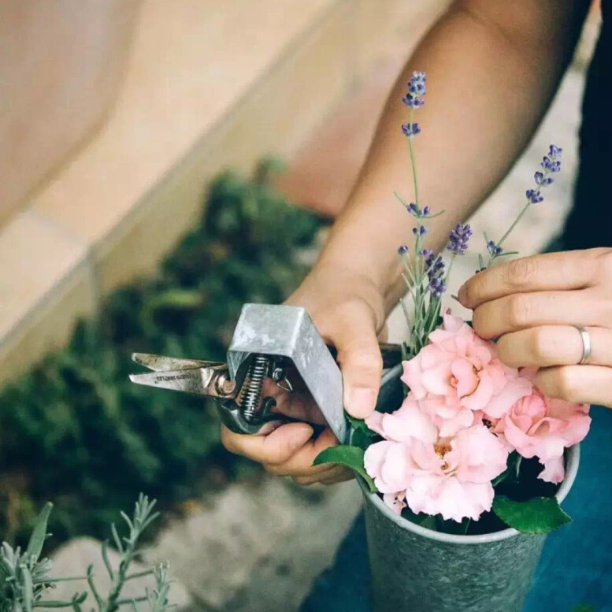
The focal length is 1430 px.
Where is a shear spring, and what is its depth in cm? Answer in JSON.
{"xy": [254, 387], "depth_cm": 81.0}
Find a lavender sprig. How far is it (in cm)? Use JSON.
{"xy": [420, 258], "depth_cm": 88.2}
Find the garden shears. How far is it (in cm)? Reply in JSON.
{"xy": [265, 371], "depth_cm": 80.5}
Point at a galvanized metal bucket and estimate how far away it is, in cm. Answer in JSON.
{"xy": [449, 589], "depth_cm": 87.0}
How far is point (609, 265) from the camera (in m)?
0.82
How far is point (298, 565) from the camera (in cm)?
130.6
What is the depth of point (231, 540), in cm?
131.6
